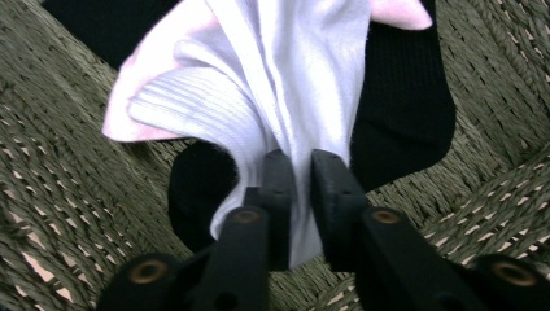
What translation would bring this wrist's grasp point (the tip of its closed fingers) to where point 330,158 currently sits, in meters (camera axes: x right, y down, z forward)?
(0.010, -0.005, -0.015)

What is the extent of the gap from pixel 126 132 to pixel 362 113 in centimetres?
12.9

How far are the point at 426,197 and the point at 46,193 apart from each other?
215mm

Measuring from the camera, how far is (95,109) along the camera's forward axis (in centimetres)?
17.3

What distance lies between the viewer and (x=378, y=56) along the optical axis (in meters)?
0.16

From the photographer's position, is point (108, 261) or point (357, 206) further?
point (108, 261)

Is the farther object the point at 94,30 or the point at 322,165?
the point at 94,30

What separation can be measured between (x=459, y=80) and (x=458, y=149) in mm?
41

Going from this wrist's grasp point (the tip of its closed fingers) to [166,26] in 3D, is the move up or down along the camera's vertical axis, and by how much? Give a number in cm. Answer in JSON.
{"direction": "up", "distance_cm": 6.5}

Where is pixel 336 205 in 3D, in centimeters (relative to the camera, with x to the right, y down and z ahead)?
(1.6, 1.3, 7.5)

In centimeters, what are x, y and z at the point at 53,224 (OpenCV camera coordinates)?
(-10.6, 3.4, 13.5)

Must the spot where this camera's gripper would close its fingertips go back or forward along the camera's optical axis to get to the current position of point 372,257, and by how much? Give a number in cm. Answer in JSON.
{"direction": "back", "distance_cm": 5.2}

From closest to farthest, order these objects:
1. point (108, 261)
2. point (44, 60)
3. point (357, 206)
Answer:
1. point (357, 206)
2. point (108, 261)
3. point (44, 60)

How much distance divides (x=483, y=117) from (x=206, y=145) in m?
0.17

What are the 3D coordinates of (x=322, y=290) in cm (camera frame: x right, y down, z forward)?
(3.2, 9.0, 18.5)

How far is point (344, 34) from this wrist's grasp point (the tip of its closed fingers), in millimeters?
63

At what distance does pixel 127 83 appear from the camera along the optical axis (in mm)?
134

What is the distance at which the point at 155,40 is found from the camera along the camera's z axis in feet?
0.42

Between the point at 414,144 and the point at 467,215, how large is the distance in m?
0.05

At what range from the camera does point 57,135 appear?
6.93 inches

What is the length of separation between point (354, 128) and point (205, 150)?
0.09 meters

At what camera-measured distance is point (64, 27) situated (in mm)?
167

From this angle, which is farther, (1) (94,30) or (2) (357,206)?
(1) (94,30)

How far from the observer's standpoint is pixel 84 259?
0.447 ft

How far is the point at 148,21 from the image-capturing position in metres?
0.16

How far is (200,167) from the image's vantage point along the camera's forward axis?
170 mm

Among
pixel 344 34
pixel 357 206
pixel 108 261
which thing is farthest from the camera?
pixel 108 261
